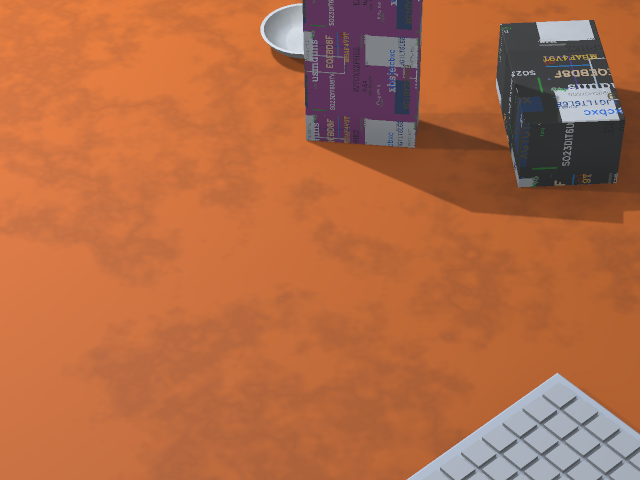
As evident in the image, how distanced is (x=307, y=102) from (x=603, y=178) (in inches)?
9.50

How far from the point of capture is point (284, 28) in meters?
1.396

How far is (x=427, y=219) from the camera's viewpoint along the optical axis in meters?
1.214

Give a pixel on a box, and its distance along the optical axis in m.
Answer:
[558, 104], 1.213 m

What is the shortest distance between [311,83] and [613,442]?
0.392 metres

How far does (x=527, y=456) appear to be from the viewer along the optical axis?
1.017m

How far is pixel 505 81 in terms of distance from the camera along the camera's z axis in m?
1.281

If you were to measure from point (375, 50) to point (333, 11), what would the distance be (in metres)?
0.047

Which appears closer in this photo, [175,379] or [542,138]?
[175,379]

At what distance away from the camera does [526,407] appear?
3.437 feet

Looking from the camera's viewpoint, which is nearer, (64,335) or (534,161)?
(64,335)

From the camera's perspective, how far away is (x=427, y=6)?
1428 millimetres

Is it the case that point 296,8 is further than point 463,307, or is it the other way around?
point 296,8

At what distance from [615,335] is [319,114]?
30.7 centimetres

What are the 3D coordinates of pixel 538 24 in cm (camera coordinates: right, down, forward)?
(17.9, -17.6, 129.3)

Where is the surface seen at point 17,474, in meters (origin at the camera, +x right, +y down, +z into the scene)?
(-0.198, 0.154, 1.034)

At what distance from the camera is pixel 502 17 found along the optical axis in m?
1.413

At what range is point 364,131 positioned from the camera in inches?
50.11
